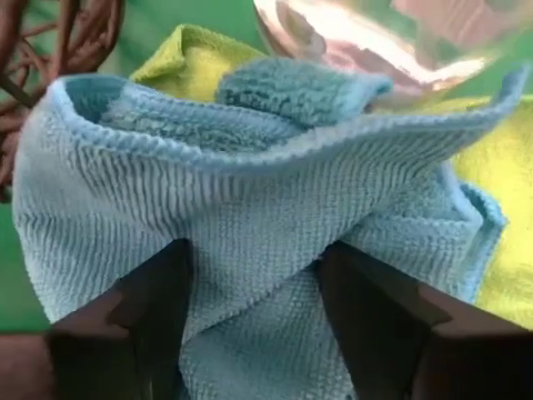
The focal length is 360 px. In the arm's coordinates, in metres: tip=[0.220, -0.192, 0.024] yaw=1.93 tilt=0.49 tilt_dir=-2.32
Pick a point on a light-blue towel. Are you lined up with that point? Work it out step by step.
Light-blue towel: at (240, 211)
Going straight down, the gripper lands at: (251, 263)
Gap right in the image ≈ 0.000 m
Gap up in the image ≈ 0.015 m
Image right, in the arm's axes = (cos(yaw), sin(yaw)) = (cos(1.93), sin(1.93)) = (-0.352, 0.936)
Image up, in the arm's axes = (-sin(yaw), cos(yaw)) = (-0.936, -0.352)
Move = gap right × image right + gap up × image up = 0.000 × (-0.352, 0.936) + 0.015 × (-0.936, -0.352) = (-0.014, -0.005) m
New position = tip + move = (0.220, -0.192) + (-0.014, -0.005) = (0.206, -0.197) m
Length of the move = √((-0.014)² + (-0.005)²) = 0.015 m
Lined up (within 0.02 m)? 0.015 < 0.02, so yes
